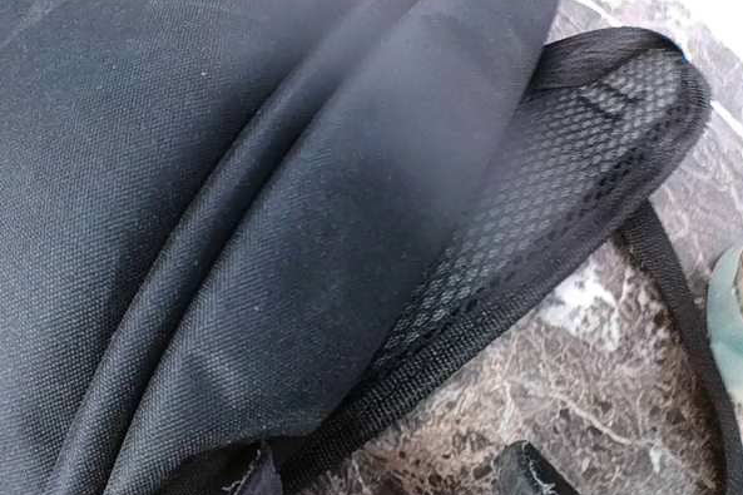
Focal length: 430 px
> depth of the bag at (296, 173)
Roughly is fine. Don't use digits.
Four inches.
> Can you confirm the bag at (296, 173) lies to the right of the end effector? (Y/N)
N.
